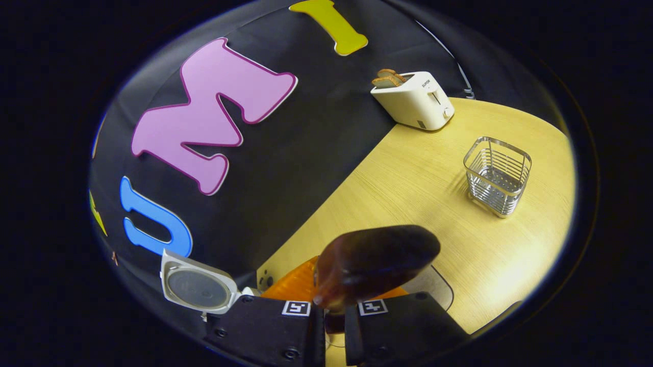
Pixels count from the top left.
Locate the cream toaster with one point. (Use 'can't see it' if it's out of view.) 413,99
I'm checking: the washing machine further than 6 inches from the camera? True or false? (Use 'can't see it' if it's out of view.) can't see it
